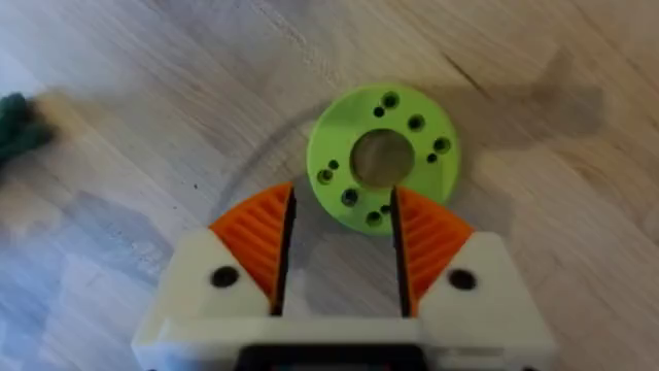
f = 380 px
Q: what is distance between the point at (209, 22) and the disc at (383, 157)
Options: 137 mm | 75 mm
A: 137 mm
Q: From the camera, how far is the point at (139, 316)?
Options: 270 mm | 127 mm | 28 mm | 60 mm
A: 270 mm
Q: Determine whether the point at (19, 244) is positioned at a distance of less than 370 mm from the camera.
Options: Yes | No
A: Yes
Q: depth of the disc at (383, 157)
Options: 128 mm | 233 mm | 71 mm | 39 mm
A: 233 mm
